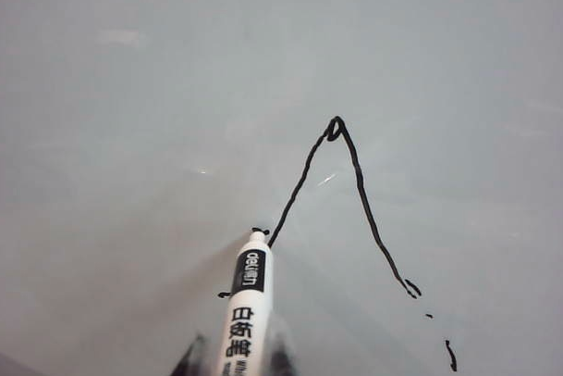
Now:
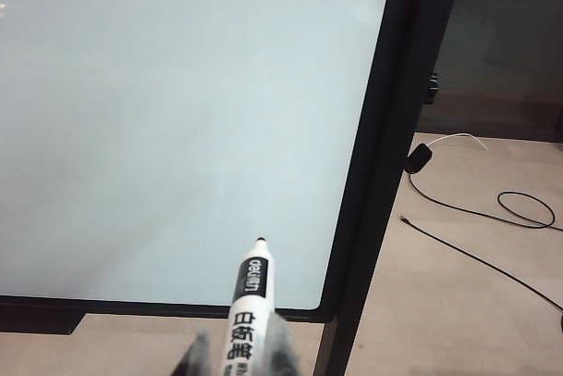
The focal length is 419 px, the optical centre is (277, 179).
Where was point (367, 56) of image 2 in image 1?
out of view
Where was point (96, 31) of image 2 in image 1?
out of view
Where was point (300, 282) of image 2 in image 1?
out of view
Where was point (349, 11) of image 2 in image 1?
out of view
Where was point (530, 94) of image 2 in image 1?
out of view
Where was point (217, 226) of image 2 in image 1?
out of view
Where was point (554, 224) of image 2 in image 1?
out of view
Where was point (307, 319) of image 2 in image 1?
out of view
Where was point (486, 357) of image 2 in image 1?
out of view
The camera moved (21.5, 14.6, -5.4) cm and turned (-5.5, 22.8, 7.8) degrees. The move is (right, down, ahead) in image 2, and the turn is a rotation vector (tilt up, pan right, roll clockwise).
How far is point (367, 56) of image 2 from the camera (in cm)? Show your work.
Match in image 1: out of view, so can't triangulate
Estimated depth ≈ 27.4 cm
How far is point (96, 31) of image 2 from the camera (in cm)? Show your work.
Match in image 1: out of view, so can't triangulate
Estimated depth ≈ 26.0 cm
